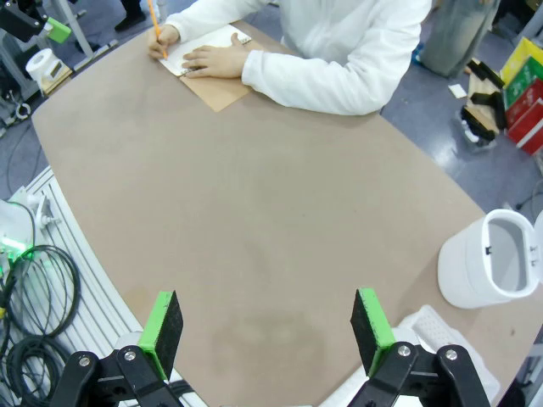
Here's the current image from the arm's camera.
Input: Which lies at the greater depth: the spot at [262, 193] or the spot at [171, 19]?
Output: The spot at [171, 19].
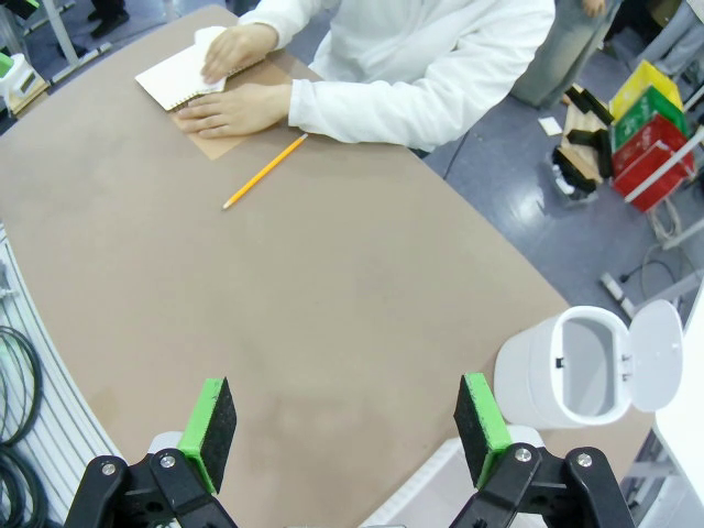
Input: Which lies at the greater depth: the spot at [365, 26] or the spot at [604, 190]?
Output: The spot at [604, 190].
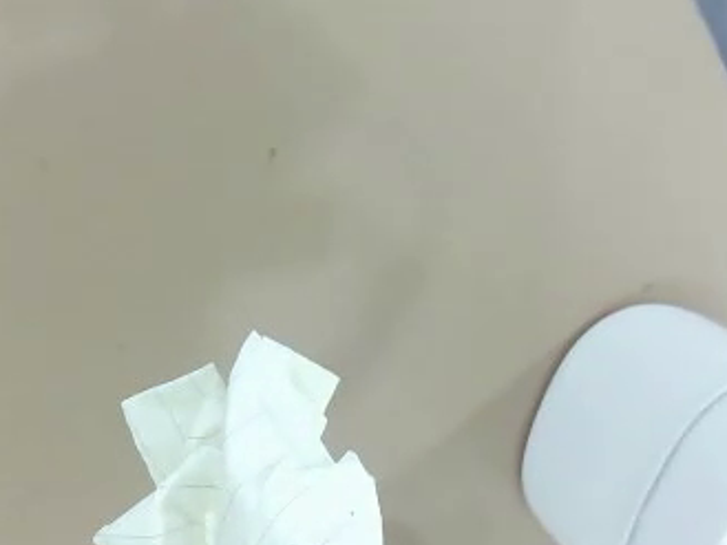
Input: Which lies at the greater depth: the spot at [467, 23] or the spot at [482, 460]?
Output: The spot at [482, 460].
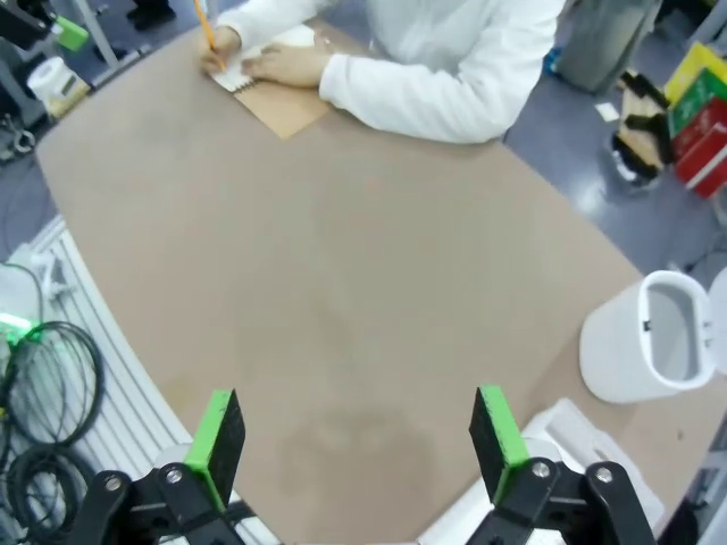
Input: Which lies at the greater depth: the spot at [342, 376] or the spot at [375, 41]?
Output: The spot at [375, 41].
